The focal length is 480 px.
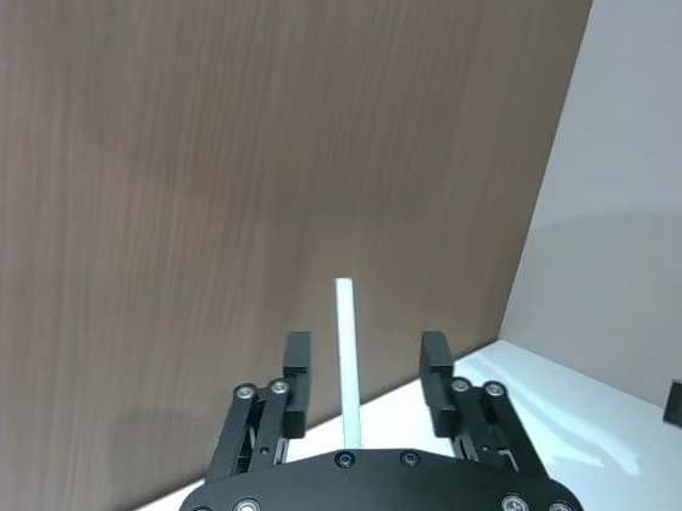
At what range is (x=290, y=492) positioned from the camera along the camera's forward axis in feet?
0.380

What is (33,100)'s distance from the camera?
19.6cm

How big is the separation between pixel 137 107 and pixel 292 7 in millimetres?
110

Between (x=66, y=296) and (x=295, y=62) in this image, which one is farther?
(x=295, y=62)

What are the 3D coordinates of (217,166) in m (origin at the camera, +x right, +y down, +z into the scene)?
(-0.070, -0.051, 0.275)

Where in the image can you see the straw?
(348, 359)

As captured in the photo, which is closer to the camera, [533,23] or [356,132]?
[356,132]

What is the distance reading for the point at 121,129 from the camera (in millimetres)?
226

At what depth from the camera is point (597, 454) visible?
1.697 ft

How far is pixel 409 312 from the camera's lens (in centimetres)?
52.1

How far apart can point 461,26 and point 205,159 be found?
0.878 ft

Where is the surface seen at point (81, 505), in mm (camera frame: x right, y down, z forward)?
(-150, 145, 279)

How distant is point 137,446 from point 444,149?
1.154ft

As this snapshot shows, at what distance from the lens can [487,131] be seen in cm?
50.6

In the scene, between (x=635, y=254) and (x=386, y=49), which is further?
(x=635, y=254)

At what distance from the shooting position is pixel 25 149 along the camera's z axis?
0.653 ft

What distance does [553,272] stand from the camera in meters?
0.685
